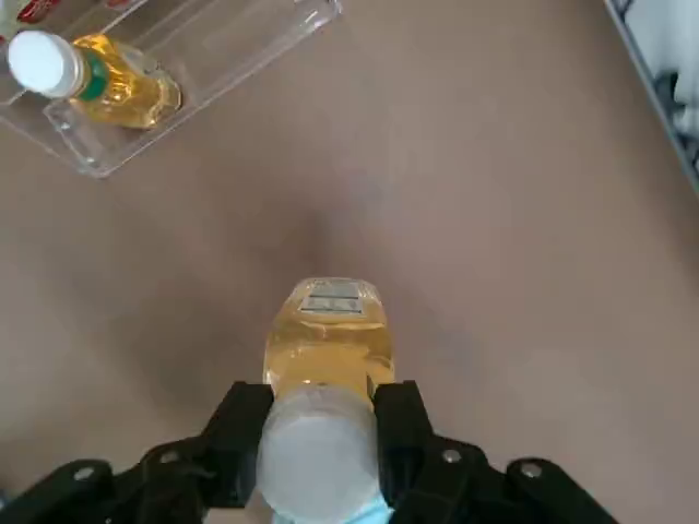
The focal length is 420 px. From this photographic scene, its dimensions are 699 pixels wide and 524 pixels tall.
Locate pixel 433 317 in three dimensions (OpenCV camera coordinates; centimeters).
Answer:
(9.6, 6.0, 50.4)

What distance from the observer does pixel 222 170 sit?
1.513 ft

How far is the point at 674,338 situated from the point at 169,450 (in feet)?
1.979

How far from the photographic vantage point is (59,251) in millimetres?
481

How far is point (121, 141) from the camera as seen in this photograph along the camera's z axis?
451mm

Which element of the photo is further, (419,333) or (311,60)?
(419,333)

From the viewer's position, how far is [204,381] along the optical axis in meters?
0.524

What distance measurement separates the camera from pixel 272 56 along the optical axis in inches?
17.06

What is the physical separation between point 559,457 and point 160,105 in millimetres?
634

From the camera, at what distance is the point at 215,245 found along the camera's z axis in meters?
0.481

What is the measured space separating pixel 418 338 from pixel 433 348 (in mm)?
22

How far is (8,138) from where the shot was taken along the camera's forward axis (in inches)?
17.75

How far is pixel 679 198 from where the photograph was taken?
0.471 metres

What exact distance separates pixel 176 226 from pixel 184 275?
58mm

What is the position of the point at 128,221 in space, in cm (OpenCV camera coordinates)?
(-25.3, -5.1, 47.3)

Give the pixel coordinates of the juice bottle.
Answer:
(328,340)

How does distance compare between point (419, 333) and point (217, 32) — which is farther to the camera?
point (419, 333)

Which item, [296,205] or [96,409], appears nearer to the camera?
[296,205]
